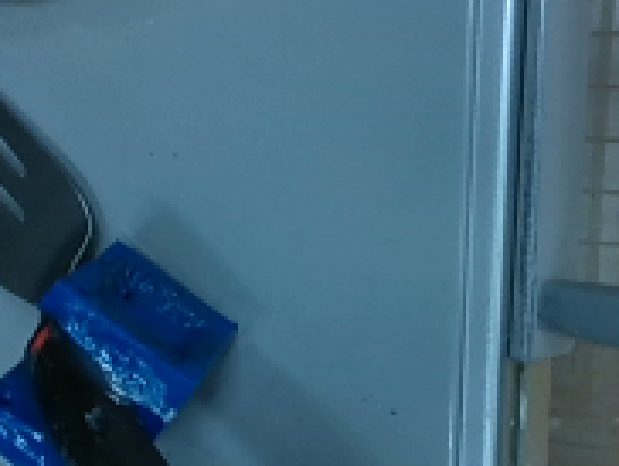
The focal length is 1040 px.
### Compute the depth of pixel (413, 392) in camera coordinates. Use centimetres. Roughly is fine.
Around 27 centimetres

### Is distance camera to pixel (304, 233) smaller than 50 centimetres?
Yes

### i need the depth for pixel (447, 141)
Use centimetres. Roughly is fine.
Around 26 centimetres

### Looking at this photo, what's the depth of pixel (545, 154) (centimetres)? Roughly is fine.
Around 26 centimetres

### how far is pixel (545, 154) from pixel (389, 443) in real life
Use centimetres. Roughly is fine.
Around 9 centimetres

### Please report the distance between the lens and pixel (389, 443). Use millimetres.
Around 273 millimetres

